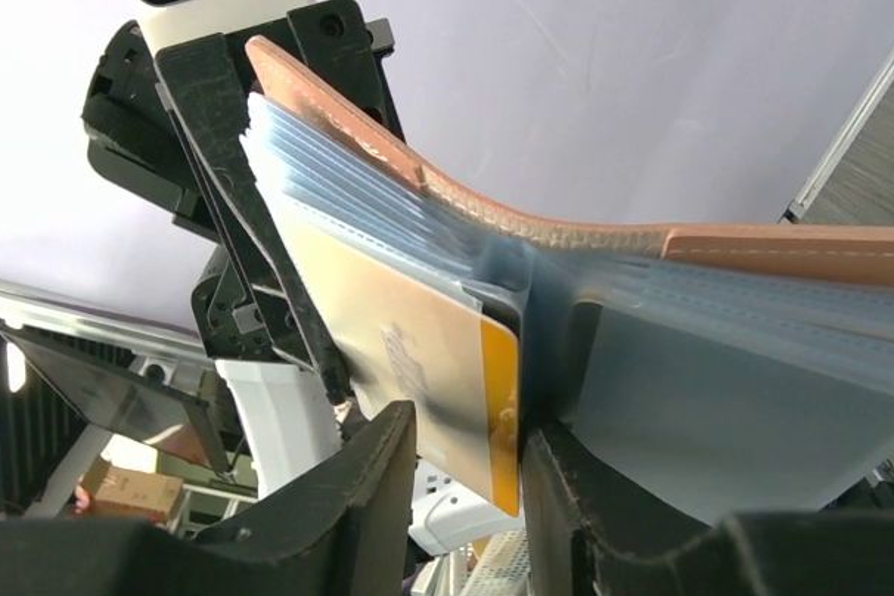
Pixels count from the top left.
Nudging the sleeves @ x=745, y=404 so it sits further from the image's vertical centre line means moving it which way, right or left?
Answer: Right
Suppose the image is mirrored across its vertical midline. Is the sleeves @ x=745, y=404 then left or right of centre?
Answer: Left
